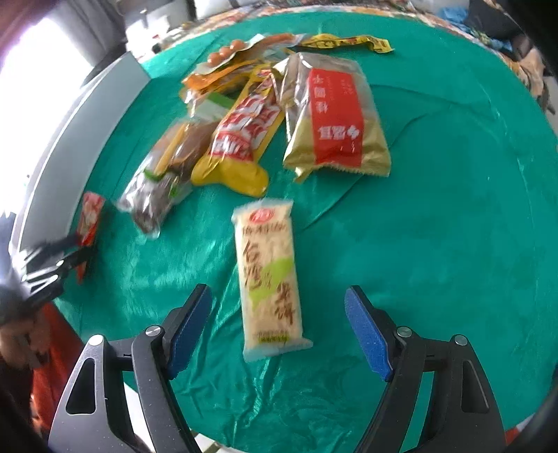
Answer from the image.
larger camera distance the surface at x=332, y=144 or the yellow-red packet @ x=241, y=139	The yellow-red packet @ x=241, y=139
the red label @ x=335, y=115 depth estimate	110 mm
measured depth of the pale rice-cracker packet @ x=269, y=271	120 mm
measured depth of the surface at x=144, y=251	169 mm
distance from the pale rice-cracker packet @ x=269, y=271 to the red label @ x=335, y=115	99 mm
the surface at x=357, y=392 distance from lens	100 mm
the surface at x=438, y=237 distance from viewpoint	115 mm
